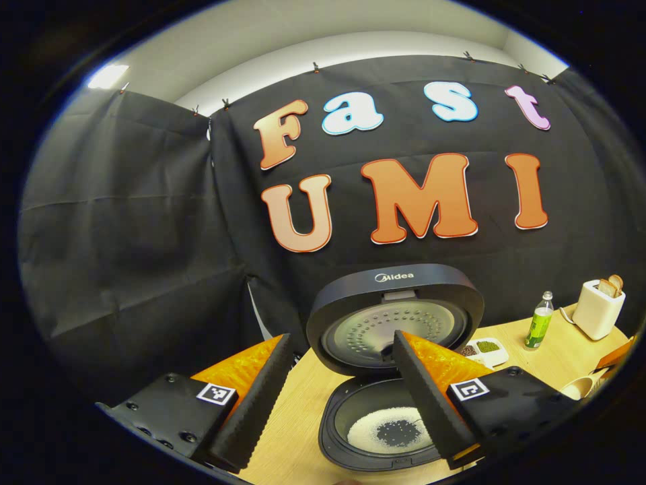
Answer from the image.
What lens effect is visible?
Fisheye distortion with dark, rounded edges
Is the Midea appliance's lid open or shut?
Open
Estimate the camera's range to the rice cooker at 395,316. (in centimetres)
23.9
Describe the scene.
A two-fingered gripper with orange and black fingers reaches over a light wooden table toward a Midea rice cooker with white grains and a dark patch inside. To the right are a green-labelled bottle, a white toaster holding bread and a white dish with food in it. Behind the table hangs a black cloth with colourful letters spelling "Fast UMI".
